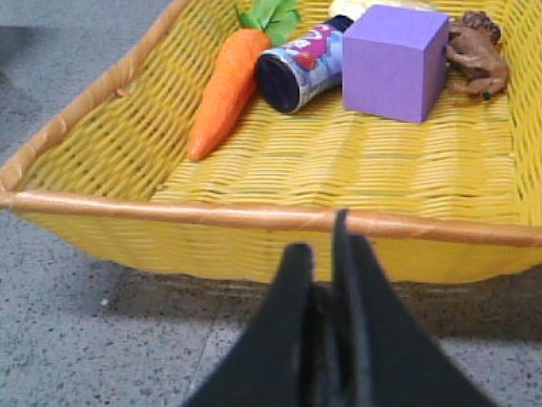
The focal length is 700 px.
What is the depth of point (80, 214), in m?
0.307
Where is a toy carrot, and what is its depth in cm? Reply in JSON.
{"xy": [230, 82], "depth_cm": 49.7}
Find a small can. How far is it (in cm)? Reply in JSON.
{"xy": [303, 62], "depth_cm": 49.4}
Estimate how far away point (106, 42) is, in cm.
66.2
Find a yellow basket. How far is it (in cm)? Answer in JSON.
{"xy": [93, 120], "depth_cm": 41.2}
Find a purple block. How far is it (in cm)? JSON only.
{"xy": [394, 62], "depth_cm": 47.3}
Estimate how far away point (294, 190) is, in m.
0.422
